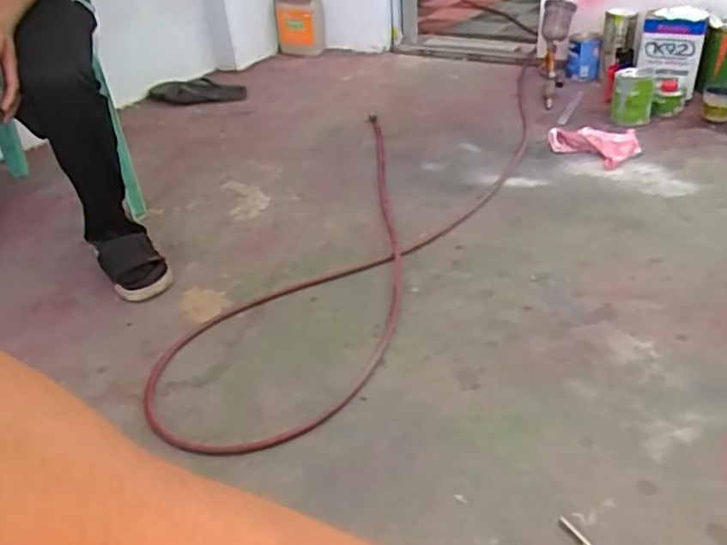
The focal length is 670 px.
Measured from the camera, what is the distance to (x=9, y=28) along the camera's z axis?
112.2 centimetres

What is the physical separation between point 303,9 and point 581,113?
1126 millimetres

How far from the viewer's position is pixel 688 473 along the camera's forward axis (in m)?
0.90

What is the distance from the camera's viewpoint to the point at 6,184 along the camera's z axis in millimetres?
1812

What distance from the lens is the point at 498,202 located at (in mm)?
1539

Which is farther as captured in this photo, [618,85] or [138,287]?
[618,85]

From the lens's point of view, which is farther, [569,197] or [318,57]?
[318,57]

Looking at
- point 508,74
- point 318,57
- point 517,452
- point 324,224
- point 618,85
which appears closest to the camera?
point 517,452

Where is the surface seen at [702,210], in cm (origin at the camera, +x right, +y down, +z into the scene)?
(75.3, -13.7, 148.2)

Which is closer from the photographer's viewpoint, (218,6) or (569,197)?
(569,197)

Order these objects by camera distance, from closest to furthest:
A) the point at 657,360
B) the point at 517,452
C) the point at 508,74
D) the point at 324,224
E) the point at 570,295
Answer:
the point at 517,452 < the point at 657,360 < the point at 570,295 < the point at 324,224 < the point at 508,74

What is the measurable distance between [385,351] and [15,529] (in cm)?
97.0

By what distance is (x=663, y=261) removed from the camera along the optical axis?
1.34 meters

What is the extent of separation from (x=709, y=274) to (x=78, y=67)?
1.21 meters

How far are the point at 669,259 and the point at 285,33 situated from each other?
1.84 meters

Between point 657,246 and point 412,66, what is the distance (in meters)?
1.31

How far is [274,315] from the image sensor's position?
49.26 inches

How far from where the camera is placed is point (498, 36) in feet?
8.67

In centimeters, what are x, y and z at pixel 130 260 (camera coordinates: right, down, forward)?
(-46.6, -2.4, 133.1)

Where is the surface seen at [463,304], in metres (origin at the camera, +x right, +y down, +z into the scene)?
(0.185, 0.059, 1.242)

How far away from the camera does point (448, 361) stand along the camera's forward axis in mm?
1111

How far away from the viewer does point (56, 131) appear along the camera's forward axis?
1192 millimetres

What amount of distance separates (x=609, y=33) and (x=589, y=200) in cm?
81.5
